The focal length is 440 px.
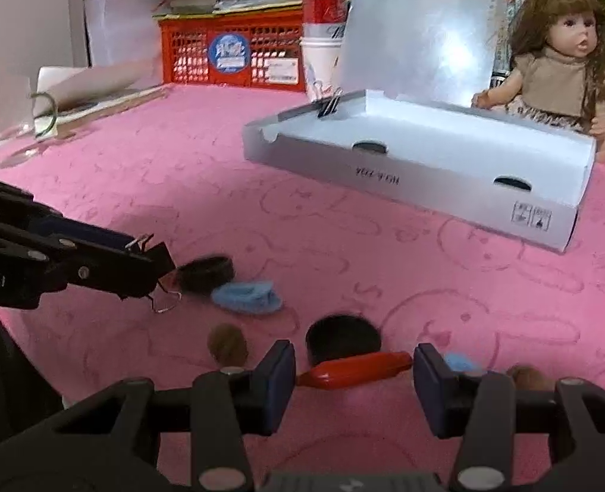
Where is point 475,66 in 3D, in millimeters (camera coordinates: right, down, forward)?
(230, -245, 535)

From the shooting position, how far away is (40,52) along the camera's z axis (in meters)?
0.627

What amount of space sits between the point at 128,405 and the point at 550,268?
261 millimetres

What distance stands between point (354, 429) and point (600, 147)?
1.496 feet

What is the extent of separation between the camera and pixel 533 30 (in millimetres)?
447

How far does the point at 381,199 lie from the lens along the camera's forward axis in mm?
338

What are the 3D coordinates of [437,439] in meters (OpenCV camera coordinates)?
(0.052, 0.077, 0.157)

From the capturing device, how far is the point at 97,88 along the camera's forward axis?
2.168ft

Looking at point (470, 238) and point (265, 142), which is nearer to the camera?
point (470, 238)

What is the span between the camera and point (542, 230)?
0.267m

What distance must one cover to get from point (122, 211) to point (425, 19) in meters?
0.487

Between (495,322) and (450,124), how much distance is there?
346 mm

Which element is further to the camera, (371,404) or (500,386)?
(371,404)

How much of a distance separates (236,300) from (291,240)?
0.262ft

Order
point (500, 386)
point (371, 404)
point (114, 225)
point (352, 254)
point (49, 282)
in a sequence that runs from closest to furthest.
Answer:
1. point (500, 386)
2. point (49, 282)
3. point (371, 404)
4. point (352, 254)
5. point (114, 225)

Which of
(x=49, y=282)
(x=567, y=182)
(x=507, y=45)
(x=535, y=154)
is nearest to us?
(x=49, y=282)

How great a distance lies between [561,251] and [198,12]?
780 millimetres

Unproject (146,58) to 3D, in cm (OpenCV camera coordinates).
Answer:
(-33.2, -38.3, 82.3)

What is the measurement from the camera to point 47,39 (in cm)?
62.8

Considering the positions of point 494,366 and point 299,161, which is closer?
point 494,366

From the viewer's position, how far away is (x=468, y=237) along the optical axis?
0.946 ft

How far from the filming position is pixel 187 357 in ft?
0.668

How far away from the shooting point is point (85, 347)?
0.690 ft
